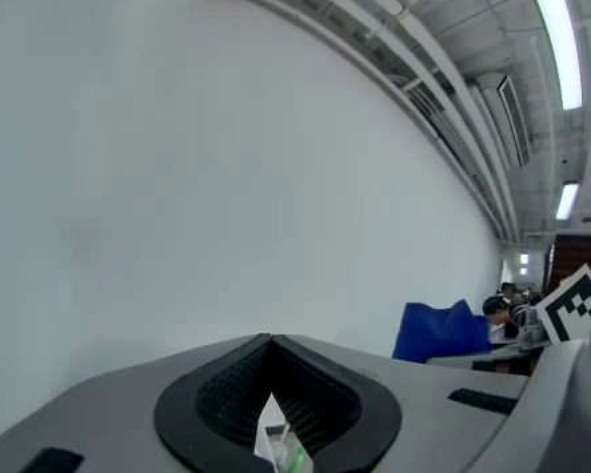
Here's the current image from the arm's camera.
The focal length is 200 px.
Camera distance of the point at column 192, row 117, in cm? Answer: 68.8 centimetres
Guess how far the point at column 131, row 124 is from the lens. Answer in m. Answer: 0.559 metres
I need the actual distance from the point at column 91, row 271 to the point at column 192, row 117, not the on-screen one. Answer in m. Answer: 0.729 metres
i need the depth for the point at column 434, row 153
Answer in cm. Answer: 175.4 centimetres
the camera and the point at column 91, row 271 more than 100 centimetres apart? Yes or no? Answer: No
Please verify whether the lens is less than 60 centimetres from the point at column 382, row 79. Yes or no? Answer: No
